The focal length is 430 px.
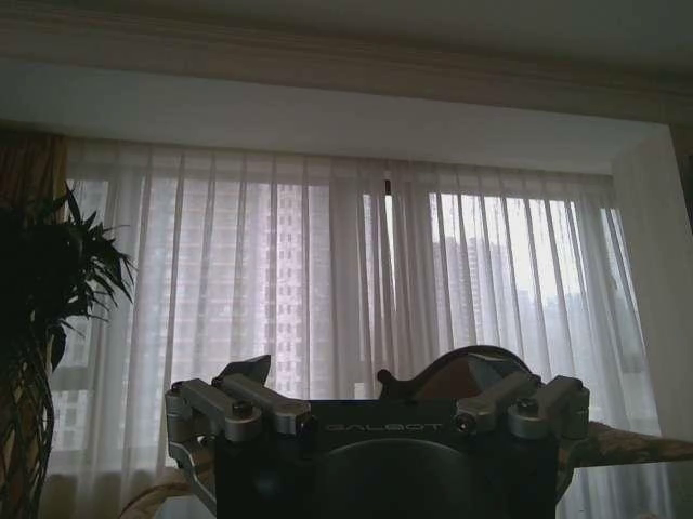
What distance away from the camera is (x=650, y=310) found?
237.4 centimetres

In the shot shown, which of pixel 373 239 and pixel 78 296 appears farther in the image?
pixel 373 239

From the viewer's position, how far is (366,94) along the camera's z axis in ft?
6.549

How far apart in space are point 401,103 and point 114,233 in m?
1.761

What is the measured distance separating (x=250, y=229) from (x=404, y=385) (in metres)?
1.304

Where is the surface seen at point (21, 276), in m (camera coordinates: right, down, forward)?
(-1.219, 0.049, 1.570)

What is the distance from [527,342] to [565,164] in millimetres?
1212

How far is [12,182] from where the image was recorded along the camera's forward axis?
7.382 ft

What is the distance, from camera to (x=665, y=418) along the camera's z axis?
2.265 meters

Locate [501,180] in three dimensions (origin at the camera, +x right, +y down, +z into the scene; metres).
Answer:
(1.093, -0.597, 3.052)

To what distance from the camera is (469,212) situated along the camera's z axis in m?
2.952

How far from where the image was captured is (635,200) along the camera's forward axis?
247.2cm

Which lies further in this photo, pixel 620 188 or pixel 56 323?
pixel 620 188

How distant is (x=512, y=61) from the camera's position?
2113mm

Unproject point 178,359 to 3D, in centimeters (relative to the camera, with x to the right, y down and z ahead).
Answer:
(-94.3, 53.3, 234.3)

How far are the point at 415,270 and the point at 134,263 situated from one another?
66.26 inches

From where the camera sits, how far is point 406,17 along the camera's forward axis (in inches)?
73.15

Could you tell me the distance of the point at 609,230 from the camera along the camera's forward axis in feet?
10.264

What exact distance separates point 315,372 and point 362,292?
0.558m

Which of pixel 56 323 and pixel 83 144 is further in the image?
pixel 83 144

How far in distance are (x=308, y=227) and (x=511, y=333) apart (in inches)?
58.74
